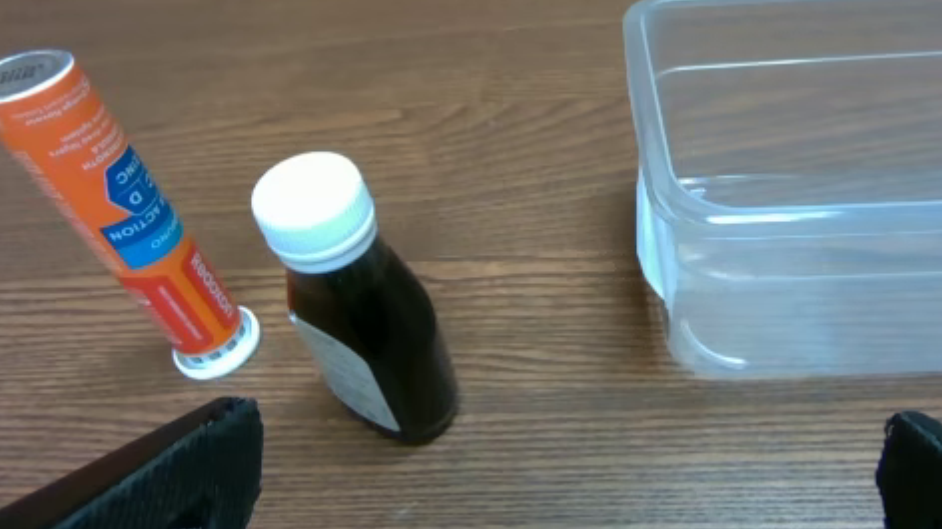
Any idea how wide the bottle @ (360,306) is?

1.5 inches.

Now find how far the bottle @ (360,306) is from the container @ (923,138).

11.0 inches.

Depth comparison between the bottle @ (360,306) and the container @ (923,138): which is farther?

The container.

